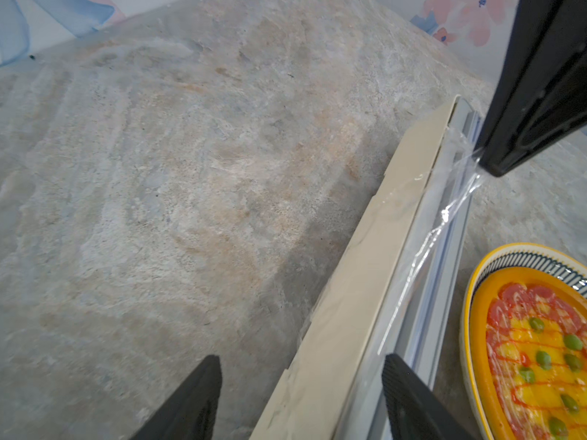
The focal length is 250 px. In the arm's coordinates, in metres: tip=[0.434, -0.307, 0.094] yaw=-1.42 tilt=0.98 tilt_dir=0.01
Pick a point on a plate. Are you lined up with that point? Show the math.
Plate: at (535, 264)
Where the gripper would land if lowered straight down: (279, 365)
Error right in the picture ≈ 0.234 m
Error up in the picture ≈ 0.077 m
Picture right, in the arm's axes = (cos(yaw), sin(yaw)) = (cos(-1.42), sin(-1.42)) = (0.150, -0.989)
Picture up, in the arm's axes = (-sin(yaw), cos(yaw)) = (0.989, 0.150)
Move = error right × picture right + error up × picture up = 0.234 × (0.150, -0.989) + 0.077 × (0.989, 0.150) = (0.111, -0.220) m
New position = tip + move = (0.434, -0.307) + (0.111, -0.220) = (0.545, -0.527) m
Length of the move = √(0.111² + (-0.220)²) = 0.246 m
Lined up (within 0.02 m)? 0.246 ≥ 0.02, so no
